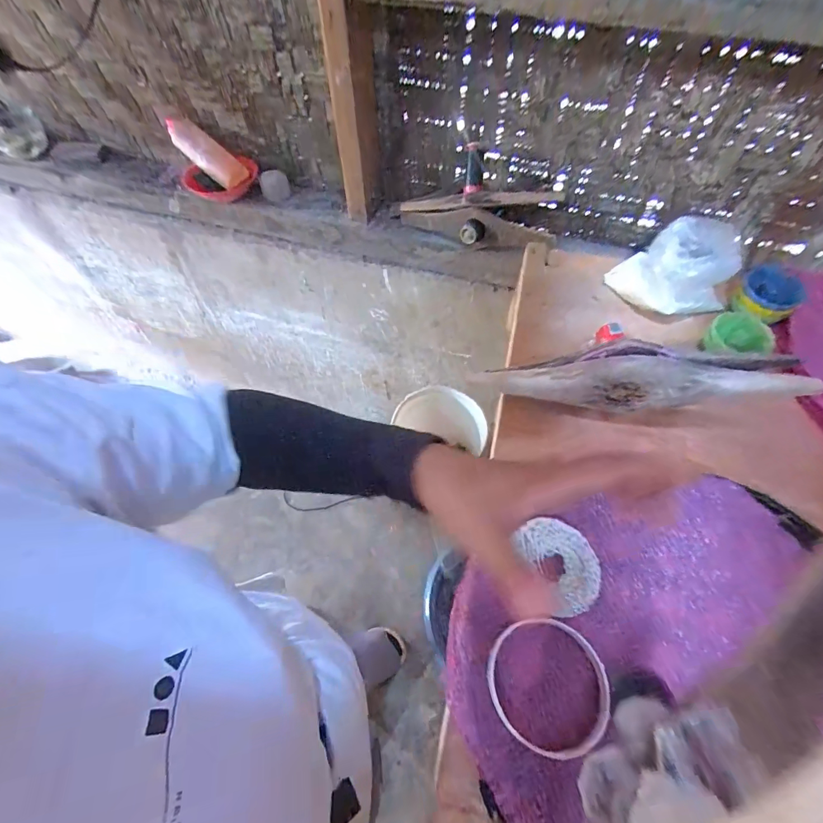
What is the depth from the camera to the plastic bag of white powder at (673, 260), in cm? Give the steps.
Edges: (607, 272), (739, 272)
Actual size across the view ≈ 16.5 cm
Apparent size = 739 − 607 = 132 px
Focal length ≈ 400 px
Distance from the camera = focal length × actual size / apparent size = 400 × 16.5 / 132 = 50.0 cm
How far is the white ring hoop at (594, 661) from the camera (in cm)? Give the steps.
Edges: (550, 617), (550, 760)
Actual size across the view ≈ 10.8 cm
Apparent size = 760 − 617 = 143 px
Distance from the camera = focal length × actual size / apparent size = 400 × 10.8 / 143 = 30.2 cm
